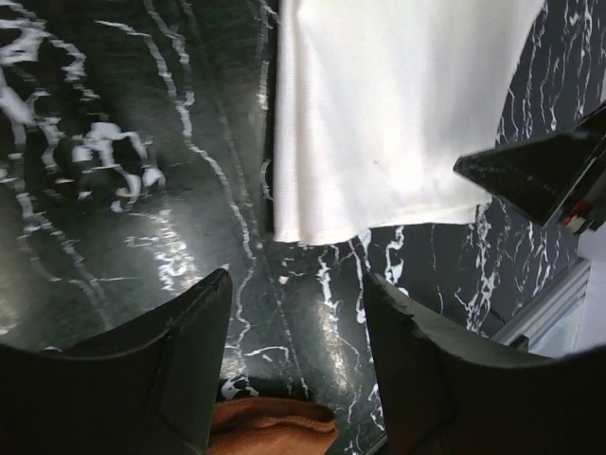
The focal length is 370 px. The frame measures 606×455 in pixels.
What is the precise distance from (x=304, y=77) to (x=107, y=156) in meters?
0.124

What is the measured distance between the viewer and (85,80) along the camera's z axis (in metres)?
0.171

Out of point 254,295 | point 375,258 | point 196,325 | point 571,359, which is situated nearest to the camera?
point 571,359

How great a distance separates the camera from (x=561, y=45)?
393 millimetres

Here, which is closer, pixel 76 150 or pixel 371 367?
pixel 76 150

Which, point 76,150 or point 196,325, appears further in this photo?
point 76,150

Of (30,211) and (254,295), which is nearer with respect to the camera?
(30,211)

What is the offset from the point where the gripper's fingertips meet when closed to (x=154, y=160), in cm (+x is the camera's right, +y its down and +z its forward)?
(-7.9, -5.7, 4.9)

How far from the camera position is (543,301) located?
57.5 cm

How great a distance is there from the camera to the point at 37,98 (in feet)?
0.537

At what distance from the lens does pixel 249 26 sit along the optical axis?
206mm

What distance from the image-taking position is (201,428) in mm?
107

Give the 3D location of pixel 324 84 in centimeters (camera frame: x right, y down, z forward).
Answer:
(1.3, -9.5, 24.0)

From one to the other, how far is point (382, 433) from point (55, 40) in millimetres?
449

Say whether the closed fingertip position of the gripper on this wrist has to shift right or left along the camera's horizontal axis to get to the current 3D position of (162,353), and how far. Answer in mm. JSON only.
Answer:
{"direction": "left", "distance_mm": 27}

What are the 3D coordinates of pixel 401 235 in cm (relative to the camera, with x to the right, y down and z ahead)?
(8.8, 0.4, 33.3)

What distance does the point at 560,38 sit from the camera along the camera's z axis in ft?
1.268

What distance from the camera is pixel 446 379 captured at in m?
0.065

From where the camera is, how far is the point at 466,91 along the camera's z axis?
0.323m

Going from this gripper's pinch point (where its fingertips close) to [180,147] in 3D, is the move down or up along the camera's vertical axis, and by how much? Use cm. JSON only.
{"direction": "up", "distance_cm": 6.6}

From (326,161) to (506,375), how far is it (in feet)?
0.727

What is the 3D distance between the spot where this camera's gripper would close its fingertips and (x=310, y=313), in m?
0.155

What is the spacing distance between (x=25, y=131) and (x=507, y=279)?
1.681 feet

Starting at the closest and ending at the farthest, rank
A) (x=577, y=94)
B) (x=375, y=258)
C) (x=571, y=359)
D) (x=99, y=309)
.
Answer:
1. (x=571, y=359)
2. (x=99, y=309)
3. (x=375, y=258)
4. (x=577, y=94)

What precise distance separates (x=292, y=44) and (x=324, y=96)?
39 mm

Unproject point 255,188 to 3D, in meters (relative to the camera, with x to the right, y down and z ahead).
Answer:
(-0.032, -0.027, 0.237)

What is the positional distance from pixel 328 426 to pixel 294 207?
0.188 m
